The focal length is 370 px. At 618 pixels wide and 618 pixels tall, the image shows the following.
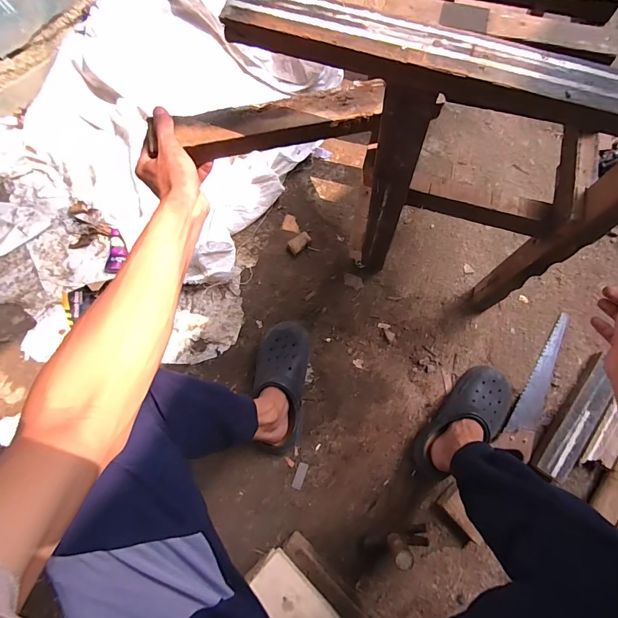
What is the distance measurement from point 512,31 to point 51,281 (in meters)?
1.092

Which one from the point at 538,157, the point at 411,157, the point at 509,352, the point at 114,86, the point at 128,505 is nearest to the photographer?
the point at 128,505

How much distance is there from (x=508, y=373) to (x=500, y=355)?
4.2 cm

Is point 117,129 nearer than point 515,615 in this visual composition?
No

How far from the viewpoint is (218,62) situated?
0.999 m

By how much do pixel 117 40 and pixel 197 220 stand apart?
88.8 centimetres

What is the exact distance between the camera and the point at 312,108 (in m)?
0.459

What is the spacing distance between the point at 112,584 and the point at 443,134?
3.594 ft

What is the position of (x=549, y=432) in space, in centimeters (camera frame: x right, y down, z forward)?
(51.9, 26.3, 76.7)

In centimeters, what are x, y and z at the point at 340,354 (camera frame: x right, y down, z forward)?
(7.8, 10.4, 87.2)

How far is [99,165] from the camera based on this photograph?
3.147 ft

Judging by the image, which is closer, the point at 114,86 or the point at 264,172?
the point at 264,172

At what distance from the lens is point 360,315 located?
0.885 m

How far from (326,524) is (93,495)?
1.838ft

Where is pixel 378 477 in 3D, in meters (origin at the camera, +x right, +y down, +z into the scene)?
(0.153, 0.359, 0.807)

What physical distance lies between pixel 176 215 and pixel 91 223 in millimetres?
691

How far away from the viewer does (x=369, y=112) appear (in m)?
0.457

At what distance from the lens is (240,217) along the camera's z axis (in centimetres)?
93.9

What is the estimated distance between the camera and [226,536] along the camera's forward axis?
0.802 m

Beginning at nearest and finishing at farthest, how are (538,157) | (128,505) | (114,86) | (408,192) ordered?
(128,505)
(408,192)
(538,157)
(114,86)

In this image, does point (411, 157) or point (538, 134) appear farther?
point (538, 134)

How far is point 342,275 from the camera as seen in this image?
0.919 meters

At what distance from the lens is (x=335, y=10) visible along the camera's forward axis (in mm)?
345
